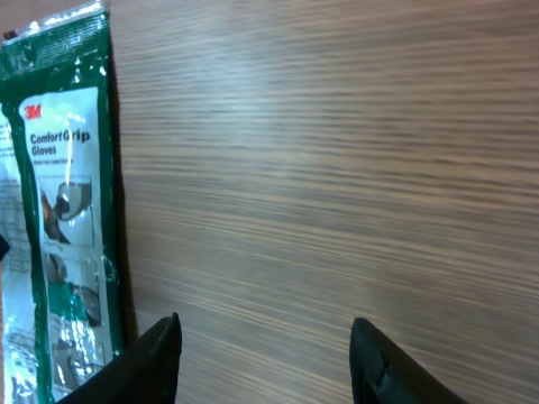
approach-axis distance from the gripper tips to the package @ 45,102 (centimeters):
15.2
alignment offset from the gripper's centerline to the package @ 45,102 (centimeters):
left: 13.4 / up: 3.4
